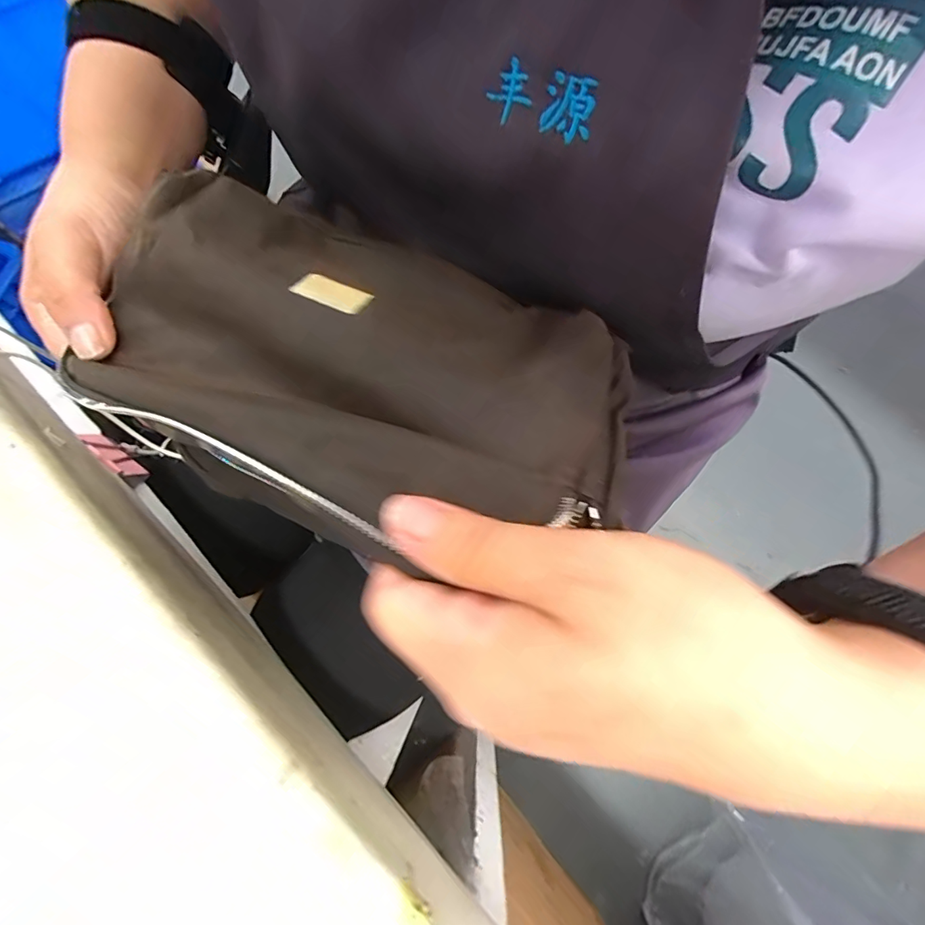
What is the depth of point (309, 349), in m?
0.163
